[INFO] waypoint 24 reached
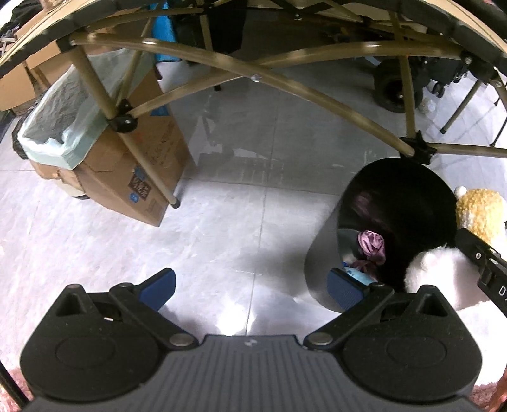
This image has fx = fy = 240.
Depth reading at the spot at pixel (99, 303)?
3.0 inches.
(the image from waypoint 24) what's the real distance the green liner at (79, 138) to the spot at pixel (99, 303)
10.8 inches.
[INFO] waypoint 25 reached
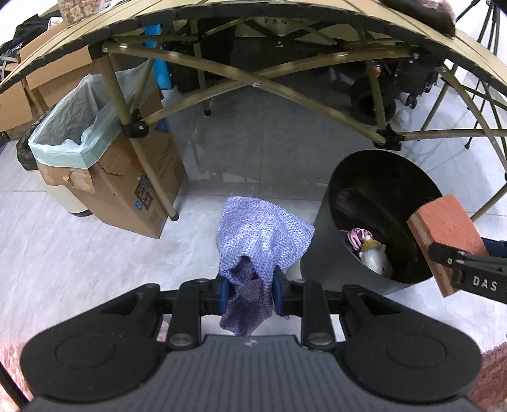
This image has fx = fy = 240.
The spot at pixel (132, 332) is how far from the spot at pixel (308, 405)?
2.0 inches.
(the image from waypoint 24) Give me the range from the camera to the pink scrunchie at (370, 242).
18.0 inches.
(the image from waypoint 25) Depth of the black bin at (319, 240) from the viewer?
13.6 inches.
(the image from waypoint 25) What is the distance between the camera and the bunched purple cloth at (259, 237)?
4.9 inches.
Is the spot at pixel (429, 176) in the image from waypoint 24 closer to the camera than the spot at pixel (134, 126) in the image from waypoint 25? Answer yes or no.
Yes.
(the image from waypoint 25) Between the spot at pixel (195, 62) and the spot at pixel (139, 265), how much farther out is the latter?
12.2 inches.
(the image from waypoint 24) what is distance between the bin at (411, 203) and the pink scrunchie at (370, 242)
6.1 inches.
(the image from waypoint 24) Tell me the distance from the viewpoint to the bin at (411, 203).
12.9 inches.
